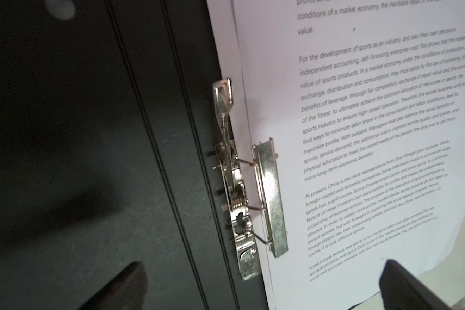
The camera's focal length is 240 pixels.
[request] Please tell me the depth of the metal spine clip at (265, 156) as seen from the camera.
(a) 4.7 inches
(b) 1.3 inches
(c) 2.5 inches
[reply] a
[request] How big is the sideways gap from the hand to the metal spine clip at (265, 156), and which way (inches)?
[reply] 0.2 inches to the right
[request] What vertical offset, in the gripper frame, lies between the metal spine clip at (265, 156) and the gripper's approach axis?
(a) 1.1 inches up
(b) 1.1 inches down
[reply] a
